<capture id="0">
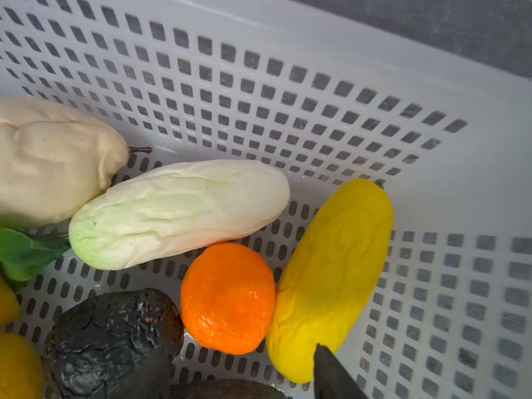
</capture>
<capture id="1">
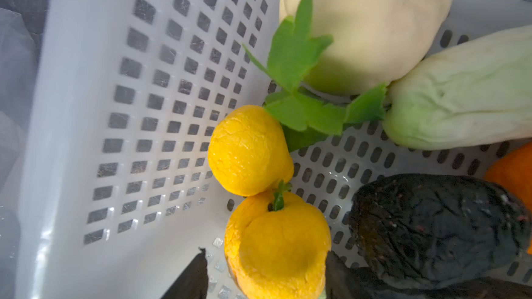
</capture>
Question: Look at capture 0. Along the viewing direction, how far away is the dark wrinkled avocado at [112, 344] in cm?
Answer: ~12.9 centimetres

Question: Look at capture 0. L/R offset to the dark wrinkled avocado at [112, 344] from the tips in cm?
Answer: 6.3 centimetres to the left

